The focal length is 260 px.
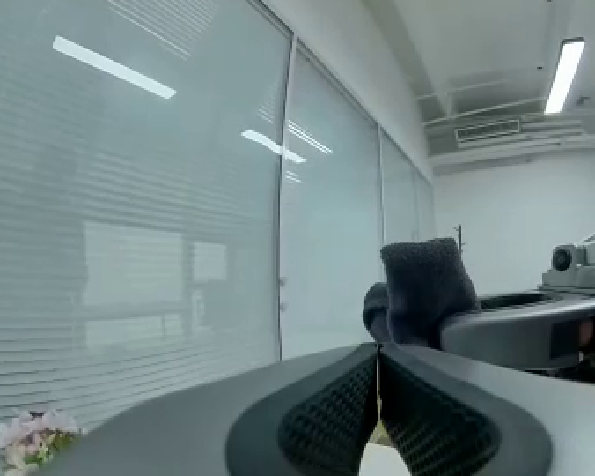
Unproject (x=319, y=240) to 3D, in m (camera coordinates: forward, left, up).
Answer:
(1.191, -0.095, -0.013)

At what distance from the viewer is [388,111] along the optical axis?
192.1 cm

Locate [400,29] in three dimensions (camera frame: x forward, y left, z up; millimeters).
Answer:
(1838, -807, 1877)

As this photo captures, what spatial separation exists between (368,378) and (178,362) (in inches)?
29.96

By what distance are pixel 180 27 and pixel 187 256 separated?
69.5 cm

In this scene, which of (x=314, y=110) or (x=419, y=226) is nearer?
(x=314, y=110)

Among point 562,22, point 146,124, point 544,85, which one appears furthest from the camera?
point 544,85

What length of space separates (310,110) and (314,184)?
0.365m

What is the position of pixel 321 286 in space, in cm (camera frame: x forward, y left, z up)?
(117.5, -9.9, -21.4)

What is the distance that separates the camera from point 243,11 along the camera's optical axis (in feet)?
2.878

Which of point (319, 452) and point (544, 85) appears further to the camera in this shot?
point (544, 85)

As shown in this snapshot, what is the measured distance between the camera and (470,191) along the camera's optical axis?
2.791 metres

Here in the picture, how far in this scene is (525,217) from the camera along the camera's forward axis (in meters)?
2.381

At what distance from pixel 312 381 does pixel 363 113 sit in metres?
1.814

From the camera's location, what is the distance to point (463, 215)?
9.245 feet

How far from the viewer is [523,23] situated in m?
1.316

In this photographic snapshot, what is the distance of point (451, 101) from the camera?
2.514 metres

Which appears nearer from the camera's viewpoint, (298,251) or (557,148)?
(298,251)

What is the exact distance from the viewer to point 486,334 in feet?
0.324

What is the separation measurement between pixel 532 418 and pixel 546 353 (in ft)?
0.266

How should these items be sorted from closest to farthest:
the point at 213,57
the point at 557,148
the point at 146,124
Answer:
the point at 146,124
the point at 213,57
the point at 557,148

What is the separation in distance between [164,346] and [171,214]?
34.2cm

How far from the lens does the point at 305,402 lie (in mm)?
68
